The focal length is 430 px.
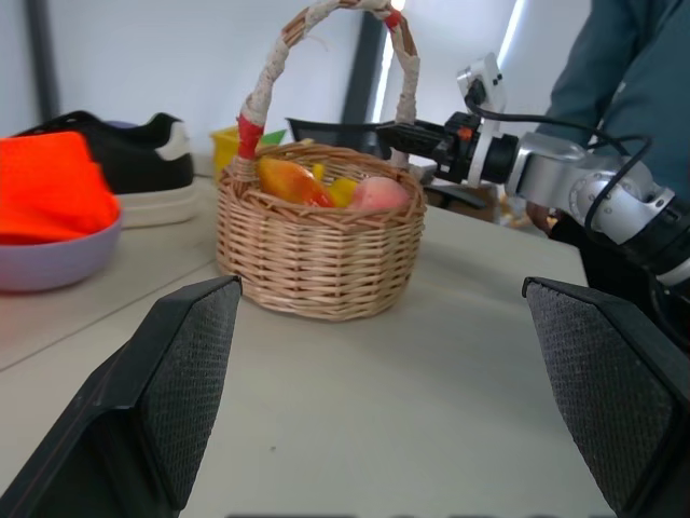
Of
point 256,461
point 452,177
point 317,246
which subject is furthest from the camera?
point 452,177

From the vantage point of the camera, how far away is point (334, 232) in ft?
1.074

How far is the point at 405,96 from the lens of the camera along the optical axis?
0.397m

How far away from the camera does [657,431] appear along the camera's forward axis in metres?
0.060

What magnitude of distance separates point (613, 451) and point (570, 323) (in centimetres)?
2.3

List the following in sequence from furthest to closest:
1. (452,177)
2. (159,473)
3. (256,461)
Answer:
(452,177) → (256,461) → (159,473)

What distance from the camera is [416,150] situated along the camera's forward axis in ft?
1.369

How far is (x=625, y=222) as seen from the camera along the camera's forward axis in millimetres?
337

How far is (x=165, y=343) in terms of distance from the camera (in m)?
0.066

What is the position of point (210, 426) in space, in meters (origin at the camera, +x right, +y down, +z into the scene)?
(-0.026, 0.033, 0.083)

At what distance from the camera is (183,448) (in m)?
0.070

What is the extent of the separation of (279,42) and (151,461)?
31.5 cm

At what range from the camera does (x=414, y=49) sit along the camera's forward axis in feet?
1.202

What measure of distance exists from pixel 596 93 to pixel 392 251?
63.6 cm

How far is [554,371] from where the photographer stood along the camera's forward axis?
0.090 metres

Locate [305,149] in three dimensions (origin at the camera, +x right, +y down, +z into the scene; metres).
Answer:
(-0.044, -0.124, 0.479)

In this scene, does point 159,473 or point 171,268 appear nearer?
point 159,473

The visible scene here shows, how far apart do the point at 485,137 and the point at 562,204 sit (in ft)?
0.296

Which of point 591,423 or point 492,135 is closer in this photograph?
point 591,423

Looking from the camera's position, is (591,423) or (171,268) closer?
(591,423)

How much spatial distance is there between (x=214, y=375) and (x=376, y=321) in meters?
0.292

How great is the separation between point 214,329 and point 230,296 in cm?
1.3

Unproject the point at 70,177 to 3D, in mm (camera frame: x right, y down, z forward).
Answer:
(-213, -64, 327)
